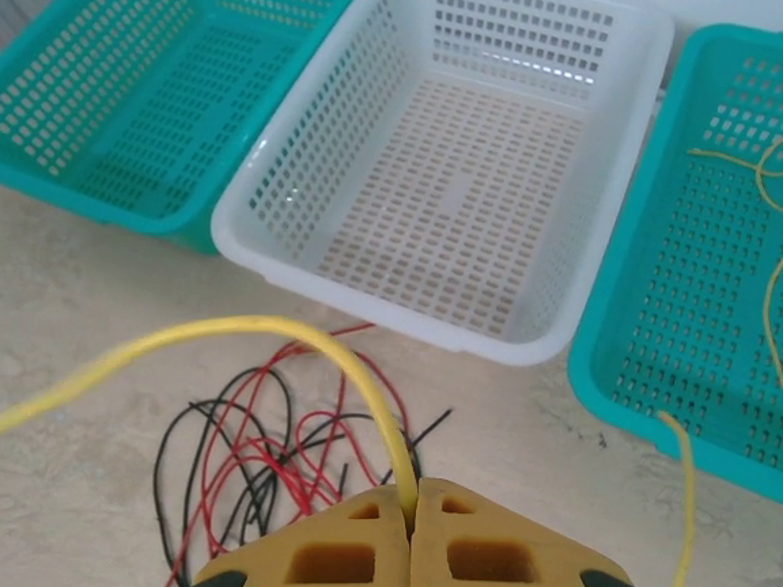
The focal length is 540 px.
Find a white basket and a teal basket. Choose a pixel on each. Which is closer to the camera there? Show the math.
White basket: at (432, 184), depth ≈ 50.2 cm
Teal basket: at (672, 332), depth ≈ 43.1 cm
Depths: 43.1 < 50.2
Answer: teal basket
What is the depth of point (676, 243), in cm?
46.7
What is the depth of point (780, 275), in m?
0.445
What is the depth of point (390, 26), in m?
0.505
